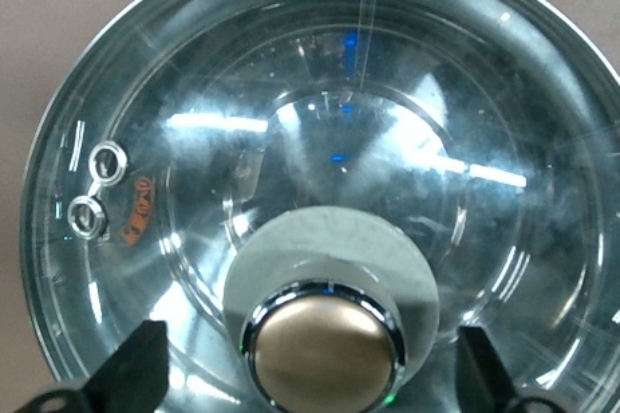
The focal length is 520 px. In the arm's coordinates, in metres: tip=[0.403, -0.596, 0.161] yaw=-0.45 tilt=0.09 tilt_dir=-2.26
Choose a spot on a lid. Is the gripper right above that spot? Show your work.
Lid: at (356, 128)
Going straight down, the gripper lands at: (313, 355)
Error right in the image ≈ 0.014 m
Error up in the image ≈ 0.067 m
Image right, in the arm's axes = (cos(yaw), sin(yaw)) = (cos(-0.45), sin(-0.45)) = (0.900, -0.435)
Image up, in the arm's axes = (-sin(yaw), cos(yaw)) = (0.435, 0.900)
Move = error right × image right + error up × image up = 0.014 × (0.900, -0.435) + 0.067 × (0.435, 0.900) = (0.042, 0.054) m
Goal = tip + move = (0.403, -0.596) + (0.042, 0.054) = (0.445, -0.542) m
Distance to move = √(0.042² + 0.054²) = 0.068 m
Lined up (within 0.02 m)? 0.068 ≥ 0.02, so no
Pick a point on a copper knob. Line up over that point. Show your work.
Copper knob: at (323, 353)
Going straight down, the gripper lands at: (313, 355)
Error right in the image ≈ 0.006 m
Error up in the image ≈ 0.018 m
Image right, in the arm's axes = (cos(yaw), sin(yaw)) = (cos(-0.45), sin(-0.45)) = (0.900, -0.435)
Image up, in the arm's axes = (-sin(yaw), cos(yaw)) = (0.435, 0.900)
Move = error right × image right + error up × image up = 0.006 × (0.900, -0.435) + 0.018 × (0.435, 0.900) = (0.013, 0.014) m
Goal = tip + move = (0.403, -0.596) + (0.013, 0.014) = (0.416, -0.582) m
Distance to move = √(0.013² + 0.014²) = 0.019 m
Lined up before the move (within 0.02 m)? 0.019 < 0.02, so yes
